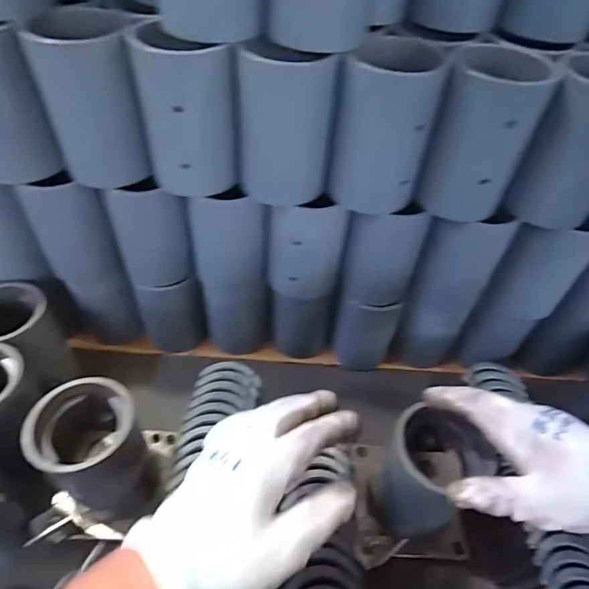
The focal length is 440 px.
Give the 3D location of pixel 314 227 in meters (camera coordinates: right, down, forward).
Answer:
(0.018, -0.062, 0.409)

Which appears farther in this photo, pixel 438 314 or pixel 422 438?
pixel 438 314

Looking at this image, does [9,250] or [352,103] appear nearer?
[352,103]

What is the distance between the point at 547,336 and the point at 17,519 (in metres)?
0.636

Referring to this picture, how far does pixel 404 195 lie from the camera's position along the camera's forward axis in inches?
15.30

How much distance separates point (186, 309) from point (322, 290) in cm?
16.6

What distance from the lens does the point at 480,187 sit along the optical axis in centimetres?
36.8

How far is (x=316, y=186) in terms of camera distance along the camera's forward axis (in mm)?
407

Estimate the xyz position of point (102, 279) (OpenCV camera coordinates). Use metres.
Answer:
(-0.214, -0.017, 0.490)

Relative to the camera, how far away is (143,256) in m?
0.472

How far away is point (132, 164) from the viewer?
0.397m

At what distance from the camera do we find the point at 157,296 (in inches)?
20.16

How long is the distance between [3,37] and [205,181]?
0.176m

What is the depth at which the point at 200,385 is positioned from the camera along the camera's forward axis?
17.61 inches

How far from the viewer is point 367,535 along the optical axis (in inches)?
17.06

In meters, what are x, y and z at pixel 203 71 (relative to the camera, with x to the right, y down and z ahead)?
(-0.068, -0.167, 0.328)

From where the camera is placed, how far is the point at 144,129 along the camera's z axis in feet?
1.227

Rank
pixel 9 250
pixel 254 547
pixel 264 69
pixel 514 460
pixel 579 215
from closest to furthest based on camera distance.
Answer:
pixel 254 547 < pixel 514 460 < pixel 264 69 < pixel 579 215 < pixel 9 250

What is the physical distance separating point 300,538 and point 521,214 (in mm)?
332

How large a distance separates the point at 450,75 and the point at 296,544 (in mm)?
336

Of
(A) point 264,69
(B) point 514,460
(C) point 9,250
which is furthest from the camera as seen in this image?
(C) point 9,250

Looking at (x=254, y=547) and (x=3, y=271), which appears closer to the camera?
(x=254, y=547)

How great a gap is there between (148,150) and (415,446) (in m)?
0.360
